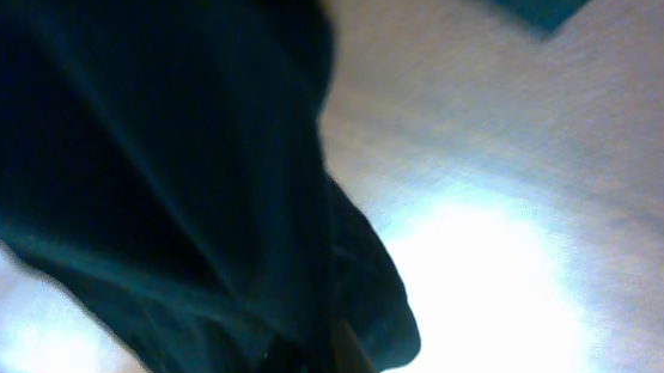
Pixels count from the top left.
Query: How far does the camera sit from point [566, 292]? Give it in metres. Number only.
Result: 0.278
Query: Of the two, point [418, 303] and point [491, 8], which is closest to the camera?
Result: point [491, 8]
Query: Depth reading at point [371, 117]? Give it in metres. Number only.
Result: 0.243
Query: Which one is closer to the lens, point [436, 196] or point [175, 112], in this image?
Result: point [175, 112]
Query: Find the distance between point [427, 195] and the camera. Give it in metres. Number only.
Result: 0.259
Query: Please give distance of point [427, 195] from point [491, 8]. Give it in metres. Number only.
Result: 0.116
